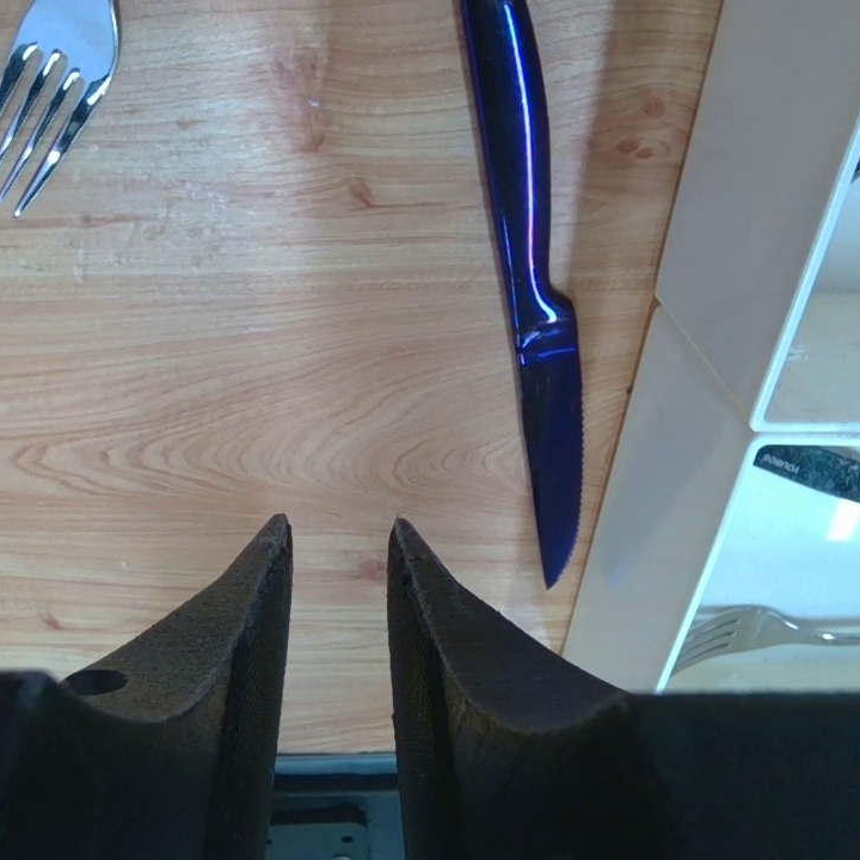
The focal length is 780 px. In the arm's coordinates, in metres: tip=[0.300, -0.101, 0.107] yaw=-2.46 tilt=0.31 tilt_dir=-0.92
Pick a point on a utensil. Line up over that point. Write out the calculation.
Utensil: pixel (530, 290)
Spot straight below the gripper: (338, 322)
Gap right in the image ≈ 0.056 m
Gap up in the image ≈ 0.013 m
Image right, in the arm's axes = (cos(yaw), sin(yaw)) = (cos(-2.46), sin(-2.46)) = (-0.777, -0.630)
Image up, in the arm's axes = (-sin(yaw), cos(yaw)) = (0.630, -0.777)
Move = gap right * image right + gap up * image up = 0.056 * (-0.777, -0.630) + 0.013 * (0.630, -0.777) = (-0.035, -0.045) m
New position = tip + move = (0.300, -0.101) + (-0.035, -0.045) = (0.265, -0.146) m
Distance to move = sqrt((-0.035)^2 + (-0.045)^2) = 0.057 m
Already lined up (within 0.02 m)? 0.057 >= 0.02, so no
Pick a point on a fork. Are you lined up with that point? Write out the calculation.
Fork: pixel (85, 51)
Spot straight below the gripper: (338, 322)
Gap right in the image ≈ -0.063 m
Gap up in the image ≈ 0.074 m
Image right, in the arm's axes = (cos(yaw), sin(yaw)) = (cos(-2.46), sin(-2.46)) = (-0.777, -0.630)
Image up, in the arm's axes = (-sin(yaw), cos(yaw)) = (0.630, -0.777)
Move = gap right * image right + gap up * image up = -0.063 * (-0.777, -0.630) + 0.074 * (0.630, -0.777) = (0.096, -0.018) m
New position = tip + move = (0.300, -0.101) + (0.096, -0.018) = (0.396, -0.119) m
Distance to move = sqrt(0.096^2 + (-0.018)^2) = 0.098 m
Lined up (within 0.02 m)? 0.098 >= 0.02, so no
